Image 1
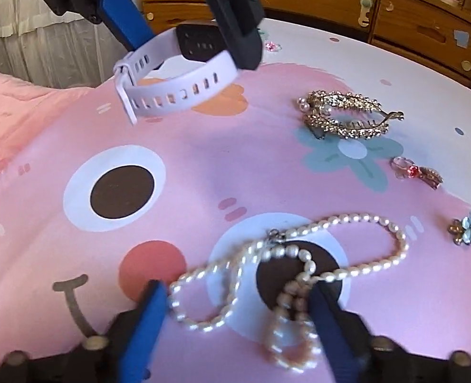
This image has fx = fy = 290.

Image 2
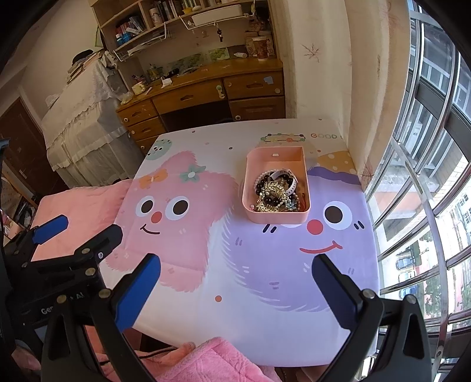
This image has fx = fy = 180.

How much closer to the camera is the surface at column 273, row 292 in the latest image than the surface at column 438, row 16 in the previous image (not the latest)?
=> 0.250 m.
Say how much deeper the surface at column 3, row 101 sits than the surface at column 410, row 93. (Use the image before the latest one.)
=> 0.274 m.
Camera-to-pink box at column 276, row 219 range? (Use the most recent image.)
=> 0.330 m.
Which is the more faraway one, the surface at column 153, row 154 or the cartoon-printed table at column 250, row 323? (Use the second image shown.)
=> The surface at column 153, row 154.
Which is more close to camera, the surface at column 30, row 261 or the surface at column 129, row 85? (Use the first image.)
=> The surface at column 129, row 85.
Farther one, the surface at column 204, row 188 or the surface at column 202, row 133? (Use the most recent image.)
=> The surface at column 202, row 133.
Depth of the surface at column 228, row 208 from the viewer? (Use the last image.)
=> 0.392 m.
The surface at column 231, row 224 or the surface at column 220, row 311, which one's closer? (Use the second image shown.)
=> The surface at column 220, row 311.
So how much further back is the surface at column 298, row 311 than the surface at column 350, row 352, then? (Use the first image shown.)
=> 0.052 m.
